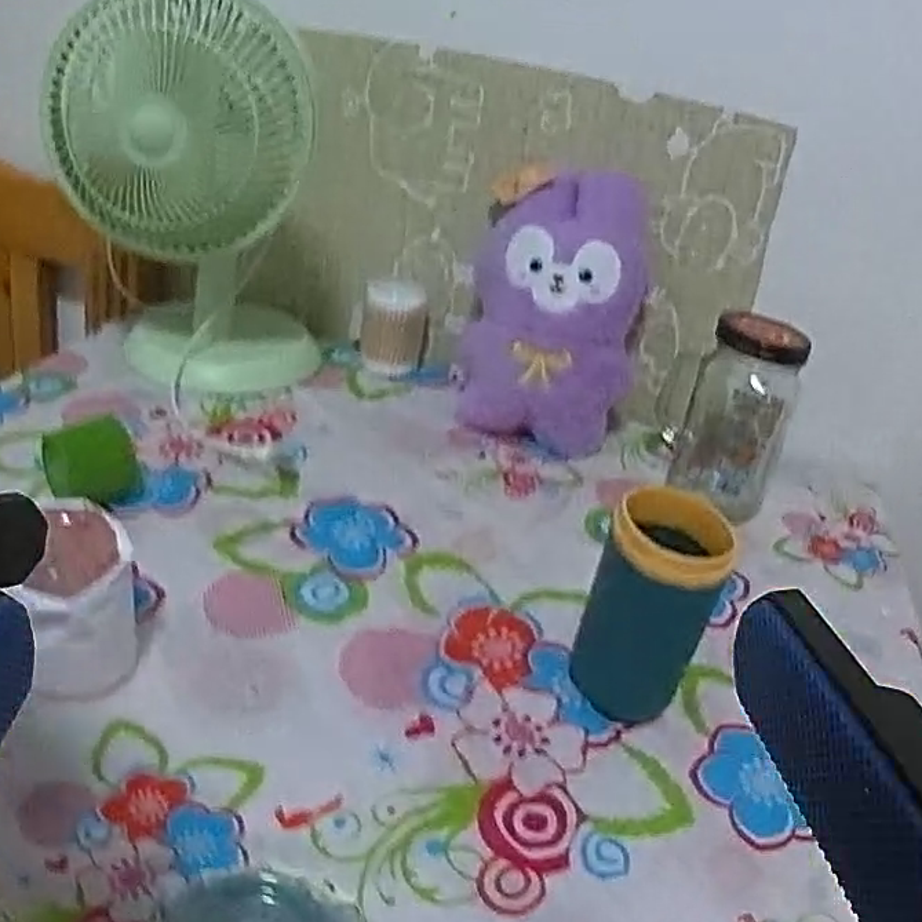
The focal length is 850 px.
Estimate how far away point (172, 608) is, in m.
0.445
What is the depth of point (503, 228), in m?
0.693
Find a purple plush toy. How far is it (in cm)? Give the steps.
Pixel: (560, 276)
Edge pixels: (534, 436), (578, 172)
Span in pixels = √((578 − 534)² + (436 − 172)²) = 268 px
Real span ≈ 22.2 cm
Distance from the camera = focal length × real span ÷ span in pixels = 850 × 22.2 ÷ 268 = 70.4 cm
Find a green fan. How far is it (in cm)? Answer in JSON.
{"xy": [177, 88], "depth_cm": 56.8}
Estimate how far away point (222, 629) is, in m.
0.435
